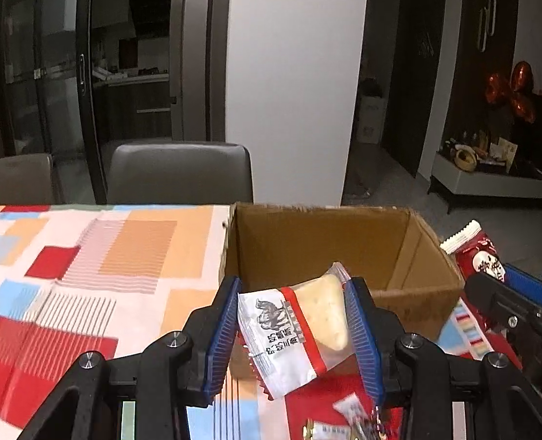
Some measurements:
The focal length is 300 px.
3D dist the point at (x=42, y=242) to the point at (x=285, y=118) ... 1099 mm
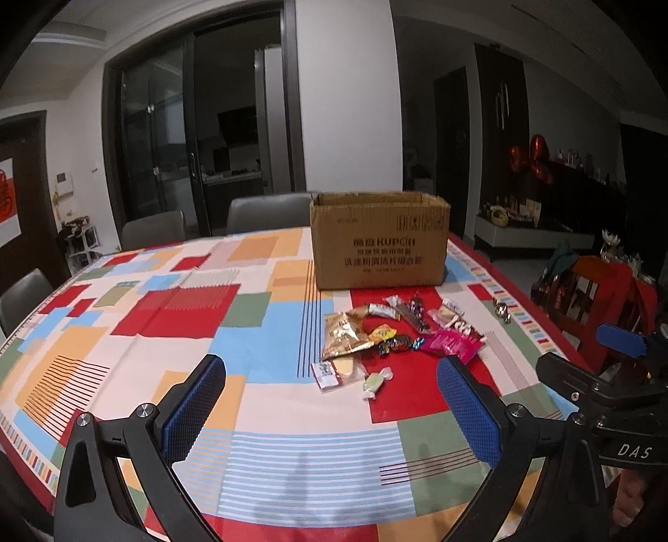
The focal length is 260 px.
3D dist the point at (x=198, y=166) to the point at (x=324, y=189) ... 887 mm
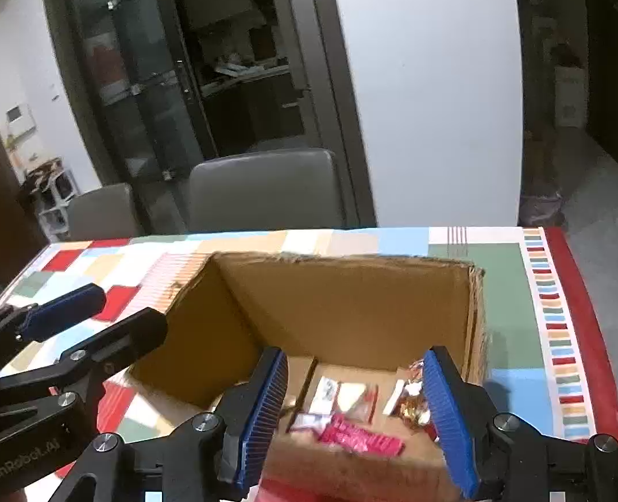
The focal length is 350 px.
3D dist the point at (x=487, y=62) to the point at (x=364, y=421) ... 1134 mm
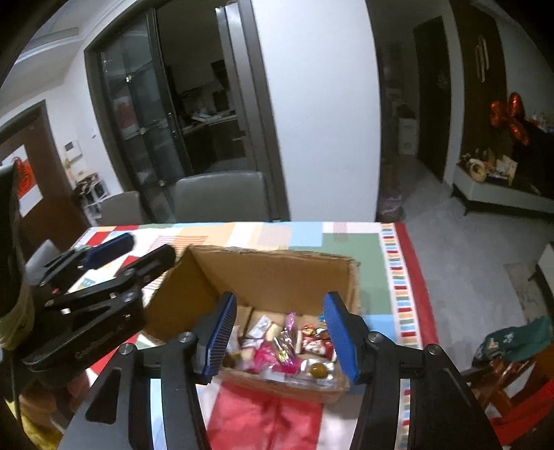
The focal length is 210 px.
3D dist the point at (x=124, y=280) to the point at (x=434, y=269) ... 1553 mm
